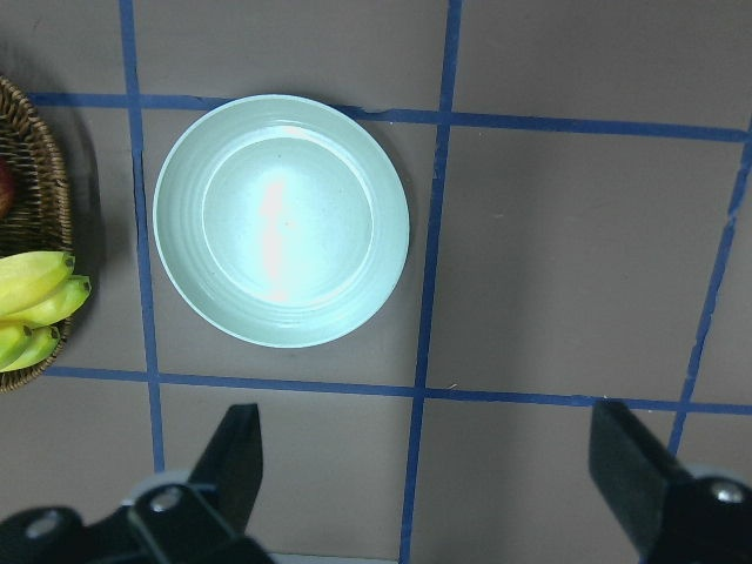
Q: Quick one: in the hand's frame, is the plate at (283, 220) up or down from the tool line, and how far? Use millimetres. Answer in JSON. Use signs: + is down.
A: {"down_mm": -28}
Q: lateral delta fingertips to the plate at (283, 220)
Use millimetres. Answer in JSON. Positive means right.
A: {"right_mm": -98}
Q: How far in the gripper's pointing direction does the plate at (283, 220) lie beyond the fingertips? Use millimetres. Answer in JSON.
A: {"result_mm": 286}
